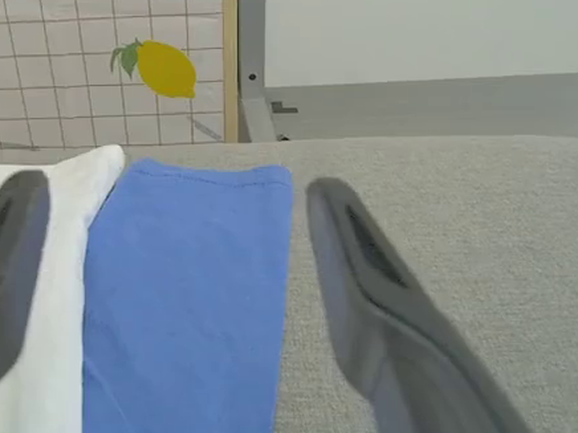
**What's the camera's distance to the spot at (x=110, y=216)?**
It's about 352 mm away.

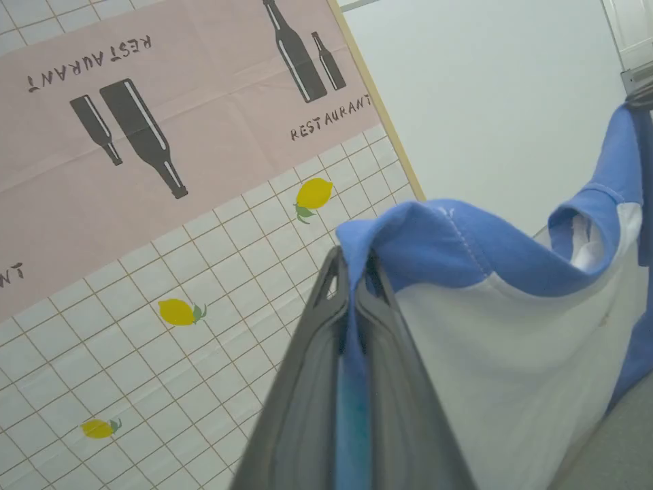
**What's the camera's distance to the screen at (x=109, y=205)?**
It's about 469 mm away.

